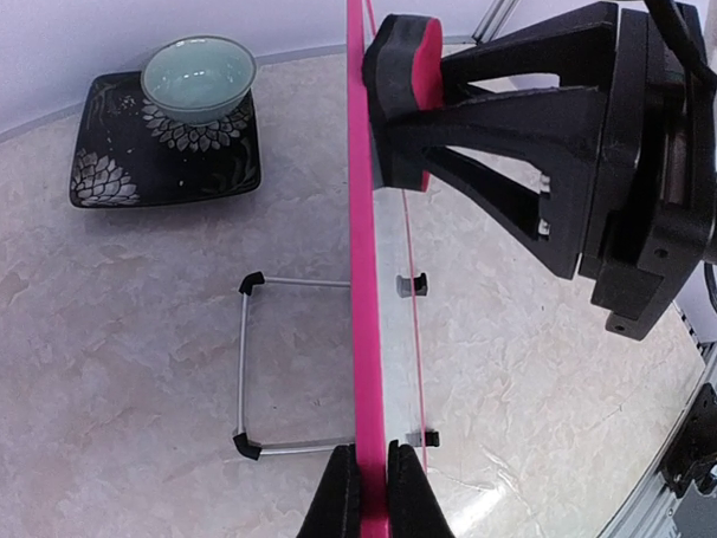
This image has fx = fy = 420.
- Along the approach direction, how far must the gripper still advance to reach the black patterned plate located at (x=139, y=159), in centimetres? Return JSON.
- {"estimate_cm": 32}
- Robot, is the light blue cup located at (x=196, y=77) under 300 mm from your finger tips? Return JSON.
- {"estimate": false}
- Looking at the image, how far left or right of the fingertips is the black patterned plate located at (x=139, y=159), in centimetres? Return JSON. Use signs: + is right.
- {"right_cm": -23}
